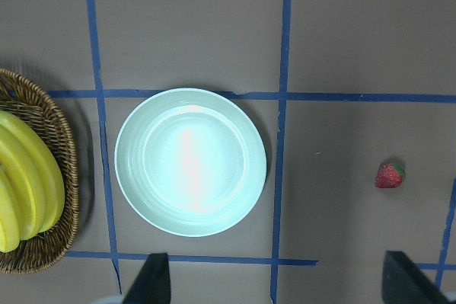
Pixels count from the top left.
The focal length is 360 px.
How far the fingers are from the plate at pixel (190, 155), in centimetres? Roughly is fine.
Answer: 33
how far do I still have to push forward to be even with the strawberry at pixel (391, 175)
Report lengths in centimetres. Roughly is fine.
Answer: 29
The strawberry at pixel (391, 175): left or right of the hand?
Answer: right
